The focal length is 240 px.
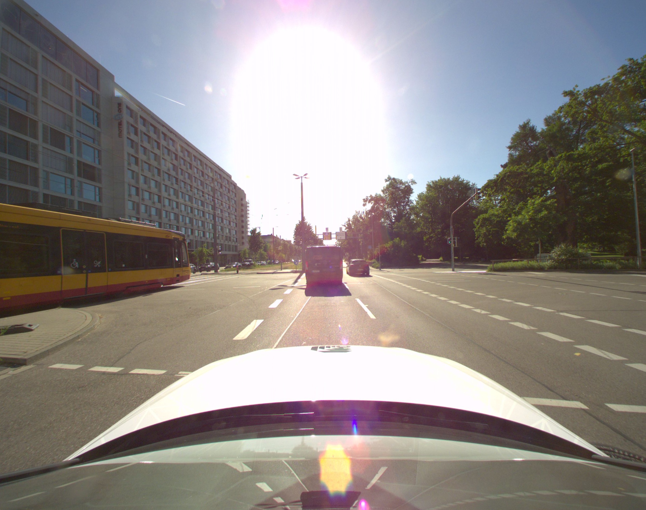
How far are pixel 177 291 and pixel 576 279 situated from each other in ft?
65.9

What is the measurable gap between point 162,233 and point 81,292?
471cm

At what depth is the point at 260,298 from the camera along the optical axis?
30.7 feet

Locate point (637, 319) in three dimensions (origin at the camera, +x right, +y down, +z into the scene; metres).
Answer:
(6.71, 1.42, 5.24)

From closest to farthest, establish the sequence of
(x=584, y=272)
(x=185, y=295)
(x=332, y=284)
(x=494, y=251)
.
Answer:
(x=185, y=295) → (x=332, y=284) → (x=584, y=272) → (x=494, y=251)

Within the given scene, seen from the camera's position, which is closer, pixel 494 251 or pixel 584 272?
pixel 584 272

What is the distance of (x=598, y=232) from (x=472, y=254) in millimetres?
29669

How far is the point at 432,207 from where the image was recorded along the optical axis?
2004 inches

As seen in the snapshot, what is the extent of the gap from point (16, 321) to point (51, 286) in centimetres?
290

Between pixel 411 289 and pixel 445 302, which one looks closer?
pixel 445 302

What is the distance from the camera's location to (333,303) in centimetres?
809

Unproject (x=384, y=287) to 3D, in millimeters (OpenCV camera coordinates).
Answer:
(2762, 1618, 11785)

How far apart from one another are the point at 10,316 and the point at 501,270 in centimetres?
2664

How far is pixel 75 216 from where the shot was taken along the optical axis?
8672 millimetres

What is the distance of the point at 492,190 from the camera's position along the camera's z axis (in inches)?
1139

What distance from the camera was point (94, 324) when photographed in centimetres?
545

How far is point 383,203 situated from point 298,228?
2489 centimetres

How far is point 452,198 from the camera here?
159 feet

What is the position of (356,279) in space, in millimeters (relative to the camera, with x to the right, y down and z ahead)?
(1925, 1720, 16199)

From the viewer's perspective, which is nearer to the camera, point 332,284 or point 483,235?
point 332,284

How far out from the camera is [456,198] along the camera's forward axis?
159ft

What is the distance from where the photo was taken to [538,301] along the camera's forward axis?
7.48 metres

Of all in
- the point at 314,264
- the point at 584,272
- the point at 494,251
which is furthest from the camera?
the point at 494,251
